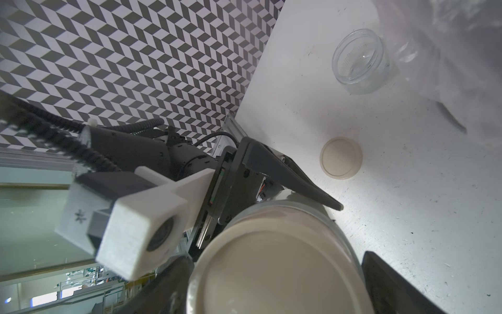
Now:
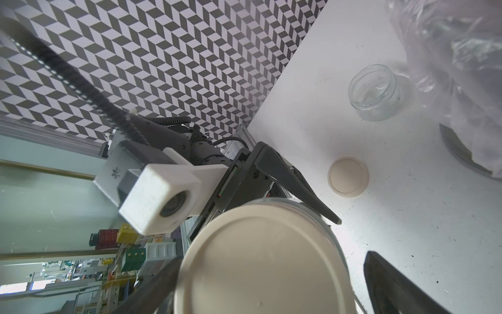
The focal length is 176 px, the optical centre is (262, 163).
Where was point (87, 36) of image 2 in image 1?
[41, 43]
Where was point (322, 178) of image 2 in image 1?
[315, 162]
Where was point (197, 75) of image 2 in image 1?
[172, 69]
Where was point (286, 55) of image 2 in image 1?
[266, 32]
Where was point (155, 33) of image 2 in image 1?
[116, 28]
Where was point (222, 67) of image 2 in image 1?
[197, 56]
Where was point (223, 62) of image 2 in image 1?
[197, 50]
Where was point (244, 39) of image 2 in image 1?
[216, 20]
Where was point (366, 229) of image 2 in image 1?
[363, 209]
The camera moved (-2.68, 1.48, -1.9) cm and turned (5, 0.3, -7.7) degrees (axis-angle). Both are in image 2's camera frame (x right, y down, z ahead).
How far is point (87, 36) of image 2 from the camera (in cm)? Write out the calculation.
In image 1: (41, 43)
Lens distortion: small, but non-square pixels can throw off triangulation
Depth by eye ≈ 41.2 cm
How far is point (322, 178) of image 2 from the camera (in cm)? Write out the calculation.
In image 1: (315, 162)
Lens distortion: small
With the camera's turn undone = (315, 162) rotated by (-5, -0.3, 7.7) degrees = (313, 184)
Shift in x = 313 - 322 = -9 px, too small to triangulate
Depth by eye ≈ 40.6 cm
